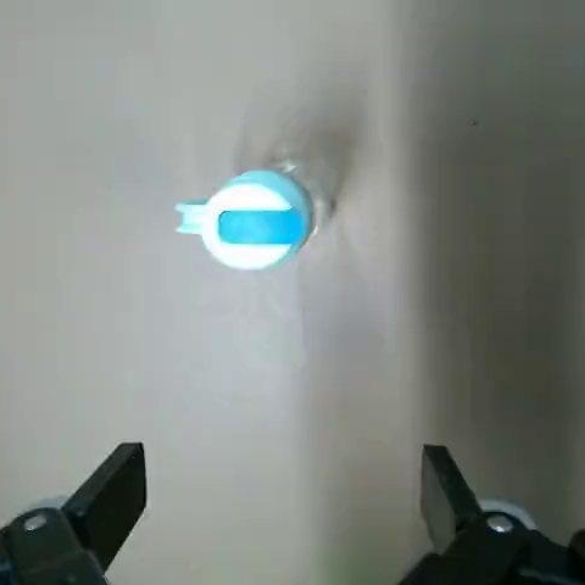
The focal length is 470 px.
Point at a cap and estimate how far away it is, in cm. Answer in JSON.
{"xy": [254, 224], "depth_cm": 29.7}
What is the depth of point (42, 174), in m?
0.496
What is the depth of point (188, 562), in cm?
61.8
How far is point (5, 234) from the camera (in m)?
0.517
